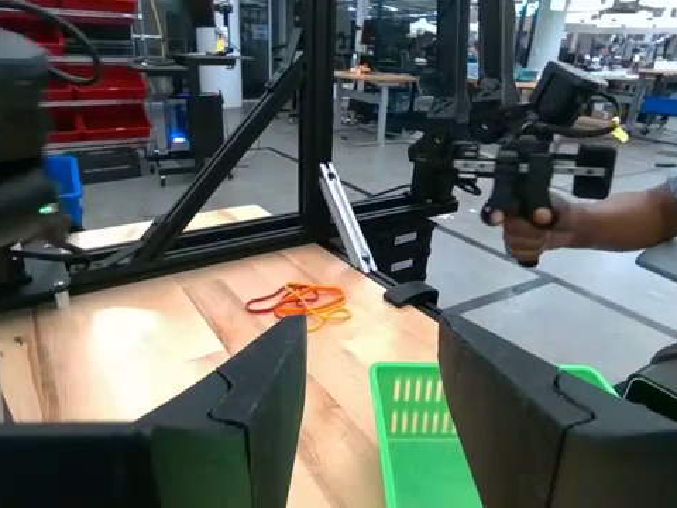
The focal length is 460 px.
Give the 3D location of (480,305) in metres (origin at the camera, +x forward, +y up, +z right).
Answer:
(2.183, -0.246, 0.676)

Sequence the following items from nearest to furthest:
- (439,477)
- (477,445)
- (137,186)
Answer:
1. (477,445)
2. (439,477)
3. (137,186)

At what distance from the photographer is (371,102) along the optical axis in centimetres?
557.4

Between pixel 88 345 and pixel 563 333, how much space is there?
6.608ft

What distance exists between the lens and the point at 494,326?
6.617 ft

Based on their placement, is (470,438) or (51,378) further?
(51,378)

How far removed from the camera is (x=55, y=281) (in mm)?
444

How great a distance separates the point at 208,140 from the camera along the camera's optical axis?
3787 millimetres

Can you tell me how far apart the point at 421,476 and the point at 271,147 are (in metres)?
4.852

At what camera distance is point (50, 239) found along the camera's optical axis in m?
0.343

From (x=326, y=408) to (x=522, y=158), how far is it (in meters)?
0.327

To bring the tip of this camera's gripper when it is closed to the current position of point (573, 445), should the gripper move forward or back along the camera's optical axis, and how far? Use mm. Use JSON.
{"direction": "back", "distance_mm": 53}

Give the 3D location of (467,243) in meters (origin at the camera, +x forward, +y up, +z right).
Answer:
(2.855, 0.065, 0.803)

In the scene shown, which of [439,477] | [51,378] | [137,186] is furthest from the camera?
[137,186]

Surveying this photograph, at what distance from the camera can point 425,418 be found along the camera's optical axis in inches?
12.07

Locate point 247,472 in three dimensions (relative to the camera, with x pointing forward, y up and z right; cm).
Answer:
(6.0, -2.9, -1.2)

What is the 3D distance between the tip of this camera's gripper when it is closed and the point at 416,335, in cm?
33.5

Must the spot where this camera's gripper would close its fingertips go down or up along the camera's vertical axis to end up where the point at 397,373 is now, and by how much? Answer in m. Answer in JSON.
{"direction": "down", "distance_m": 0.058}

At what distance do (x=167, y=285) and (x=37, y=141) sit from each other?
241mm

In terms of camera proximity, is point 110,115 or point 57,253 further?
point 110,115

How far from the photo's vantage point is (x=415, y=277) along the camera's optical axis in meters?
0.741

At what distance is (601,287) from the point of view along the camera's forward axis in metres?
2.406

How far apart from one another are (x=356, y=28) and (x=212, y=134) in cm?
275.8

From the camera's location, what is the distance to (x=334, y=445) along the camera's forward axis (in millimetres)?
307

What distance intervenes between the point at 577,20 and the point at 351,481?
5.750 meters

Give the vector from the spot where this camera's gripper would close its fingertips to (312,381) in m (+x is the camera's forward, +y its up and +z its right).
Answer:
(0.255, -0.082, -0.030)
